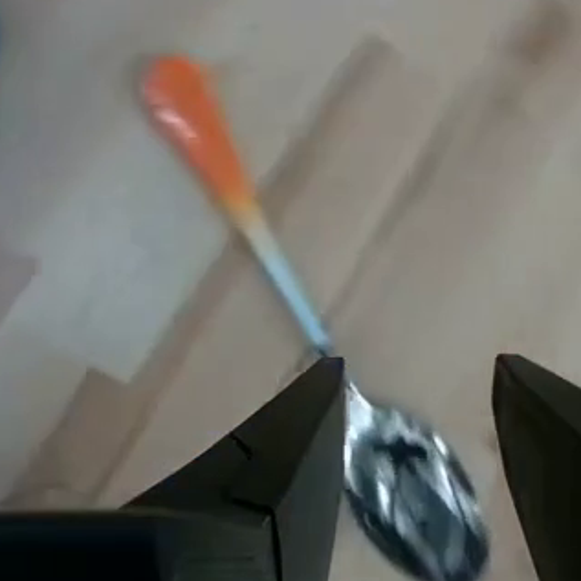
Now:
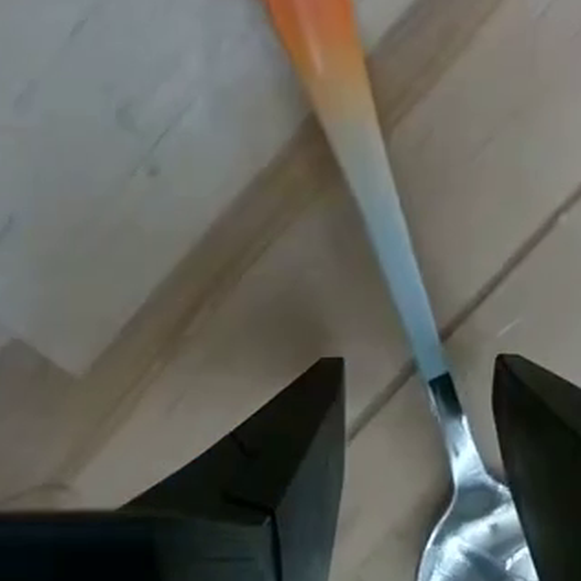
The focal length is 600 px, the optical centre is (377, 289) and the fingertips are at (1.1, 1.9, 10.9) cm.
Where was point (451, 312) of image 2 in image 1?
[324, 310]
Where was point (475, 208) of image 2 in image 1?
[324, 255]
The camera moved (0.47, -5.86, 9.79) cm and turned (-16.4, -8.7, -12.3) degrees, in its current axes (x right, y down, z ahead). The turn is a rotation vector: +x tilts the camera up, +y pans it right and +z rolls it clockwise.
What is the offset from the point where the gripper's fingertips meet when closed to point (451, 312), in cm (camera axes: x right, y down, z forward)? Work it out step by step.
Same point in image 1: (324, 310)
Lens distortion: small
With the camera's turn undone = (324, 310) rotated by (16.4, 8.7, 12.3) degrees = (431, 134)
Disparity in y = 134 - 312 = -178 px
Pixels from centre = 134 - 289 = -155 px
Depth = (focal length * move down - pixels from centre * move ahead) / disparity = (600 * (-5.86) - (-155) * 9.79) / (-178) = (-3516 - (-1517.45)) / (-178) = -1998.55 / (-178) = 11.2 cm
Right of the camera = (x - centre x) * depth / focal length = (451 - 377) * 11.2 / 600 = 1.4 cm
Down from the camera = (y - centre y) * depth / focal length = (312 - 289) * 11.2 / 600 = 0.4 cm
Offset = (right, down, depth) - fingertips = (1.4, 0.4, 11.2) - (1.1, 1.9, 10.9) = (0.3, -1.5, 0.3) cm
Between the fingers? maybe
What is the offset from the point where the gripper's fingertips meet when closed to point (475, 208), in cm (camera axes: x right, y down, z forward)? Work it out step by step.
Same point in image 1: (324, 255)
Lens distortion: small
With the camera's turn undone = (324, 255) rotated by (16.4, 8.7, 12.3) degrees = (443, 75)
Disparity in y = 75 - 208 = -133 px
Pixels from centre = 75 - 289 = -214 px
Depth = (focal length * move down - pixels from centre * move ahead) / disparity = (600 * (-5.86) - (-214) * 9.79) / (-133) = (-3516 - (-2095.06)) / (-133) = -1420.94 / (-133) = 10.7 cm
Right of the camera = (x - centre x) * depth / focal length = (475 - 377) * 10.7 / 600 = 1.7 cm
Down from the camera = (y - centre y) * depth / focal length = (208 - 289) * 10.7 / 600 = -1.4 cm
Offset = (right, down, depth) - fingertips = (1.7, -1.4, 10.7) - (1.1, 1.9, 10.9) = (0.6, -3.3, -0.2) cm
Between the fingers? no
